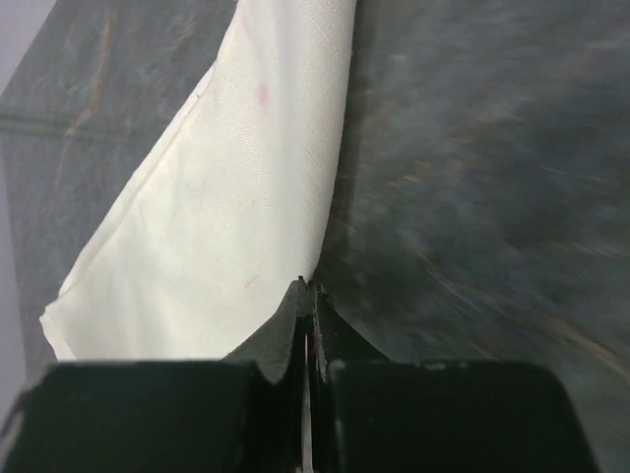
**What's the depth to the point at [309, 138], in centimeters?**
Roughly 15.2 cm from the viewpoint.

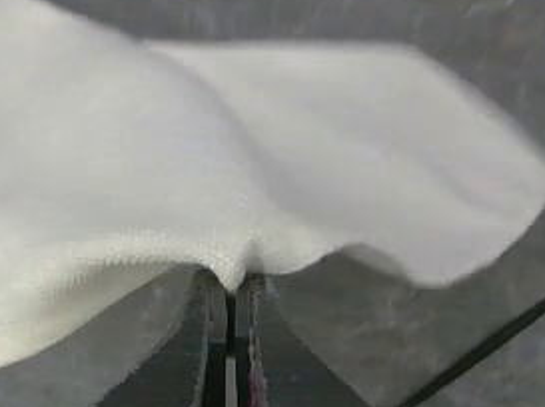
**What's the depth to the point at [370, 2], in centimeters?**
Roughly 58.2 cm from the viewpoint.

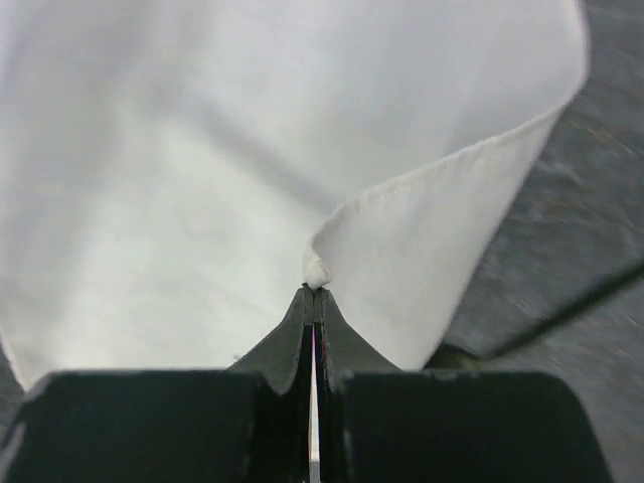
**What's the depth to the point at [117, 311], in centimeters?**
Roughly 31.5 cm from the viewpoint.

